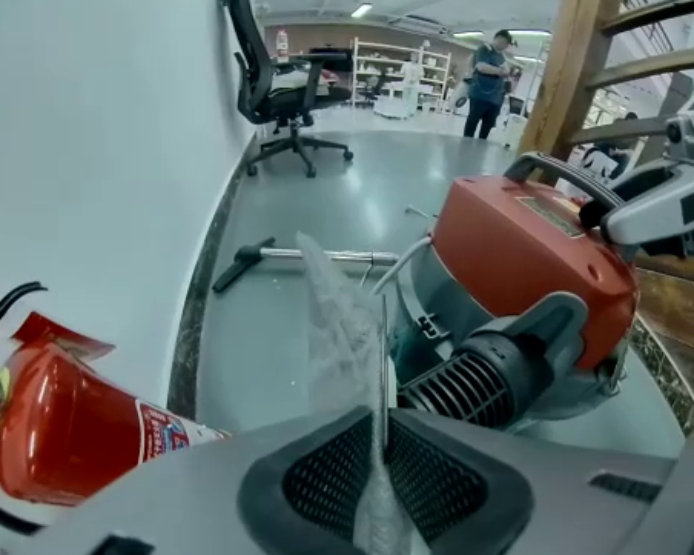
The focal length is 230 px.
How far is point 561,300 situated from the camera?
0.08 metres

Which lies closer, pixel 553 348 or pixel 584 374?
pixel 553 348

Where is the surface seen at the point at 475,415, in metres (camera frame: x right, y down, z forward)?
(0.064, 0.070, 0.094)

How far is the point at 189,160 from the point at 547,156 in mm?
877

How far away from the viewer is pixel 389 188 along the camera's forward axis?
119.7 cm

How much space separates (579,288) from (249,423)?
0.55 m

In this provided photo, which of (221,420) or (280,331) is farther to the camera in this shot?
(280,331)

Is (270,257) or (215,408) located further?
(270,257)

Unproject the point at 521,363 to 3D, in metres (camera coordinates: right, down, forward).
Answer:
(0.098, 0.048, 0.103)

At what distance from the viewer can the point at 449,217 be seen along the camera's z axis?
180 millimetres

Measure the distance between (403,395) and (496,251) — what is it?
114 millimetres

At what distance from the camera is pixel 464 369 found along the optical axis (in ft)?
0.36

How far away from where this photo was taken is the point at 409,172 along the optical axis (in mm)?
1372

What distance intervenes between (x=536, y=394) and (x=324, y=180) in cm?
133.1

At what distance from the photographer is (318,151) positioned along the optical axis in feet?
5.43

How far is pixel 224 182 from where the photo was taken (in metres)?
1.02

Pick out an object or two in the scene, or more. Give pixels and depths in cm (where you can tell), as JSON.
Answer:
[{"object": "red vacuum cleaner", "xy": [522, 255], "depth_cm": 12.2}, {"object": "floor", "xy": [247, 346], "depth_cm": 54.2}, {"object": "thin translucent strip", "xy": [337, 334]}]

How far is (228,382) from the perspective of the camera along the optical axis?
1.571 feet
